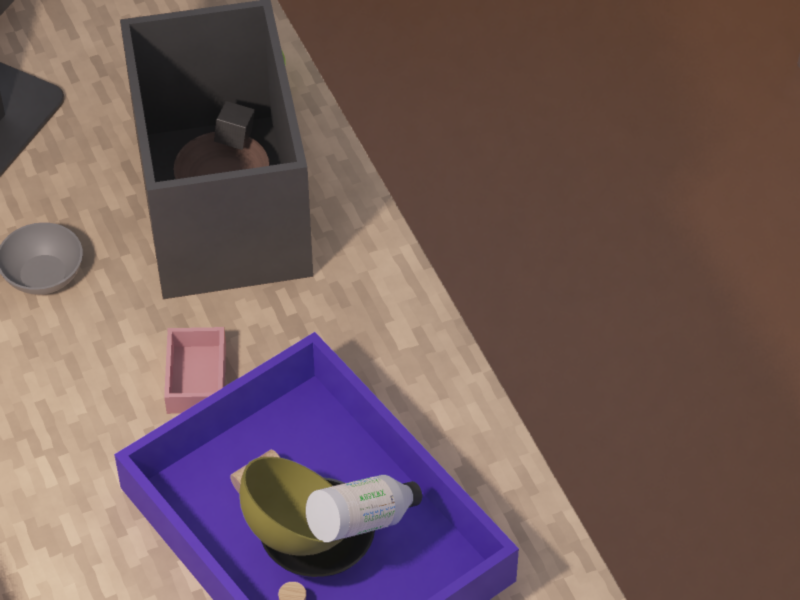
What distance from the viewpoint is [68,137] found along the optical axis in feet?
10.055

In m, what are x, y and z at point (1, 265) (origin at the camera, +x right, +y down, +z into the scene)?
(-0.521, -0.045, 2.888)

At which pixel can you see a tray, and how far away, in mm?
(193,366), 2821 mm

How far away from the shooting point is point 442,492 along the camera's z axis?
2649 millimetres

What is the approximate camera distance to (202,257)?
283.9 cm

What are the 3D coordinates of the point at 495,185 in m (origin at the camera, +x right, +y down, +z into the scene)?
(0.172, -0.206, 3.979)

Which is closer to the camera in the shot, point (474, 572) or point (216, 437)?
point (474, 572)

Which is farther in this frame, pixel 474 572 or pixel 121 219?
pixel 121 219

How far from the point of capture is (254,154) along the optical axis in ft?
9.909

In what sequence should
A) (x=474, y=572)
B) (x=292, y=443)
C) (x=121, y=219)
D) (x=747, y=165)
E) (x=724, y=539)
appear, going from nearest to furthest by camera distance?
(x=474, y=572), (x=292, y=443), (x=121, y=219), (x=724, y=539), (x=747, y=165)

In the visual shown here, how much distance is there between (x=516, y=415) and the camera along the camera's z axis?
2.778 metres

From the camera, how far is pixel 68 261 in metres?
2.919

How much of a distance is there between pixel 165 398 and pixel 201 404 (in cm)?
7.5

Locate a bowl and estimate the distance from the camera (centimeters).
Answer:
[281, 504], 265.6 centimeters

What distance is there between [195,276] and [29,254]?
0.236 metres

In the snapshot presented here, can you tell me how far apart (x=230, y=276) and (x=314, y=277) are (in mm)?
113

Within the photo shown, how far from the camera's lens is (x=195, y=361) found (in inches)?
111.27

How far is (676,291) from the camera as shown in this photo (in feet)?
12.568

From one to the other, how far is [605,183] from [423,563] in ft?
4.848
